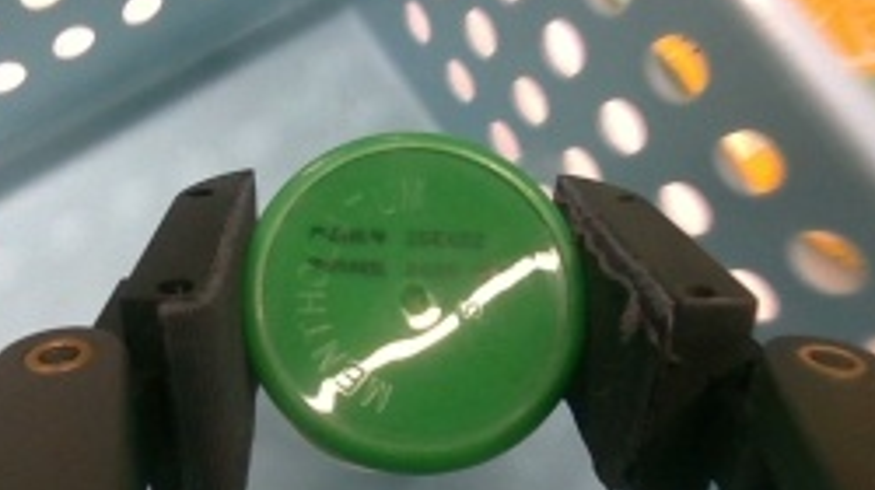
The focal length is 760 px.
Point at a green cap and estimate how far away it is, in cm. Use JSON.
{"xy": [411, 285], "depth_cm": 8.1}
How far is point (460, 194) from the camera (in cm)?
8.3
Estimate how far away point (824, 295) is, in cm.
9.5
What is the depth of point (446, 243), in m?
0.082
